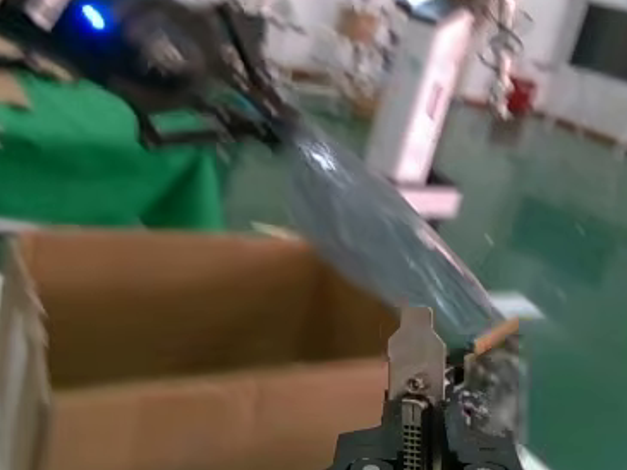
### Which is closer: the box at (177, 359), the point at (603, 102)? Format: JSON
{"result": "box at (177, 359)"}

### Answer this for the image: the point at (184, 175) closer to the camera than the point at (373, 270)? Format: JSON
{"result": false}

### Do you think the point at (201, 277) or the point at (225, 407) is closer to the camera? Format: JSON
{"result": "point at (225, 407)"}

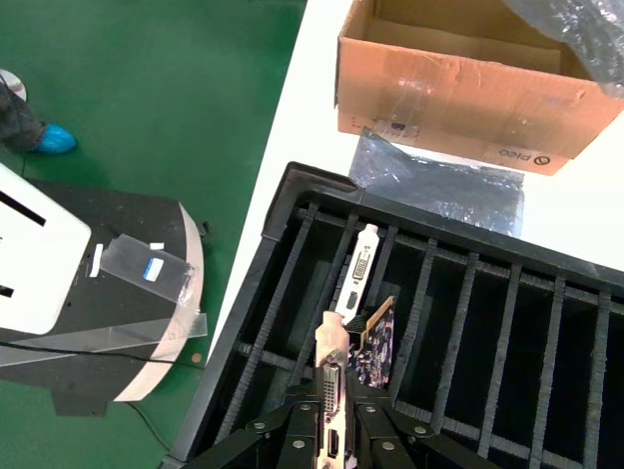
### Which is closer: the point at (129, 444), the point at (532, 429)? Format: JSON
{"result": "point at (532, 429)"}

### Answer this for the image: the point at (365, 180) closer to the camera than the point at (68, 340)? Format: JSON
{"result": true}

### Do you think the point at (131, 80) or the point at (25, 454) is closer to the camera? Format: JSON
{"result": "point at (25, 454)"}

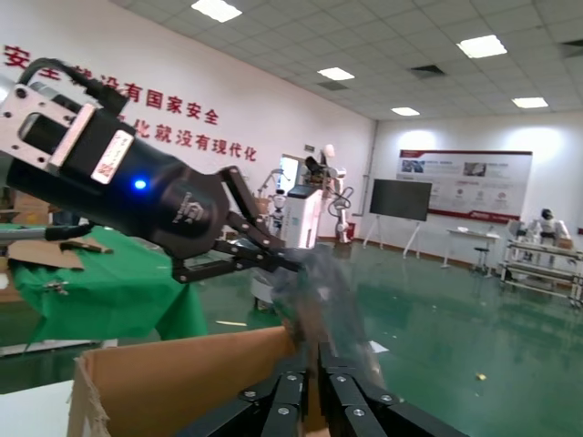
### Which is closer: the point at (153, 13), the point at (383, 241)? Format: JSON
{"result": "point at (153, 13)"}

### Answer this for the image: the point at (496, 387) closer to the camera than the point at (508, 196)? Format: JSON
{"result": true}

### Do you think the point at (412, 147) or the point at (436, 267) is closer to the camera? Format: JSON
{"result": "point at (436, 267)"}

